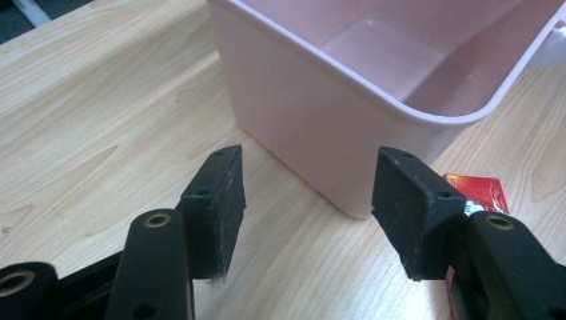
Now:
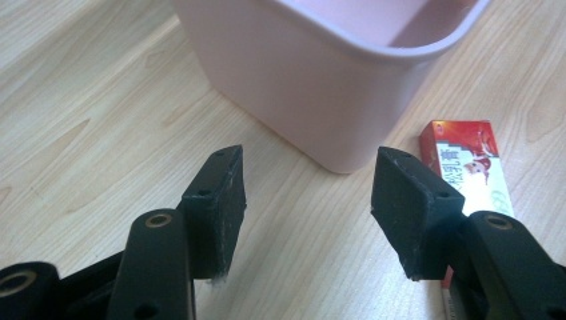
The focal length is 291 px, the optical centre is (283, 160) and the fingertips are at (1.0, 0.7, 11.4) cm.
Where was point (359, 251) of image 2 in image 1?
[374, 296]
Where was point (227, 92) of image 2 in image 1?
[252, 131]
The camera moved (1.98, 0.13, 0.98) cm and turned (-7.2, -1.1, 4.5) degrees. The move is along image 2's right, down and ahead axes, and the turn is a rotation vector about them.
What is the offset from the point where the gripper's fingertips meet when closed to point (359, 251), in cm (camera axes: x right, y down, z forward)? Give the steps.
In image 1: (374, 296)
Lens distortion: small
With the camera's turn undone = (374, 296) rotated by (7.2, 1.1, -4.5) degrees = (384, 247)
Parallax in x = 384 − 359 = 25 px
Pixels from centre = 384 − 283 = 101 px
Depth = (focal length × move right − pixels from centre × move ahead) / parallax = (291 × 1.98 − 101 × 0.98) / 25 = (576.18 − 98.98) / 25 = 477.2 / 25 = 19.1 cm
Right of the camera = (x − centre x) × depth / focal length = (359 − 283) × 19.1 / 291 = 5.0 cm
Down from the camera = (y − centre y) × depth / focal length = (251 − 160) × 19.1 / 291 = 6.0 cm
Offset = (right, down, depth) − fingertips = (5.0, 6.0, 19.1) − (1.0, 0.7, 11.4) = (4.0, 5.3, 7.7) cm
Between the fingers? no
